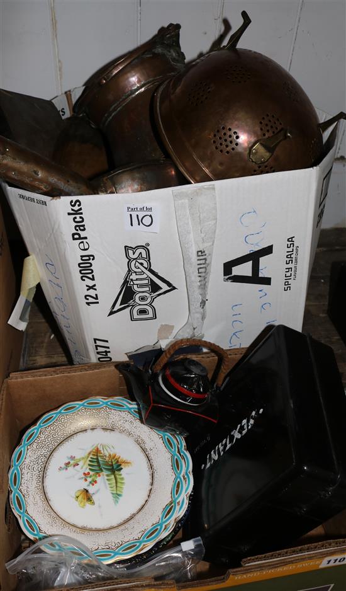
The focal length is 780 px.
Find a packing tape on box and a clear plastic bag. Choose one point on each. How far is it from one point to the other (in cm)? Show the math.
Packing tape on box: pixel (25, 294), depth ~ 114.2 cm
Clear plastic bag: pixel (90, 569), depth ~ 98.3 cm
Gap across the image ~ 36.3 cm
Depth gap = 114.2 - 98.3 = 15.9 cm
Distance = sqrt(gap across the image**2 + depth gap**2) = sqrt(36.3**2 + 15.9**2) = 39.6 cm
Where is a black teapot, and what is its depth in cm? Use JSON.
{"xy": [177, 389], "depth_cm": 100.8}
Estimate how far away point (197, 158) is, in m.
1.013
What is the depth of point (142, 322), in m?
1.147
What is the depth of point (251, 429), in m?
0.976
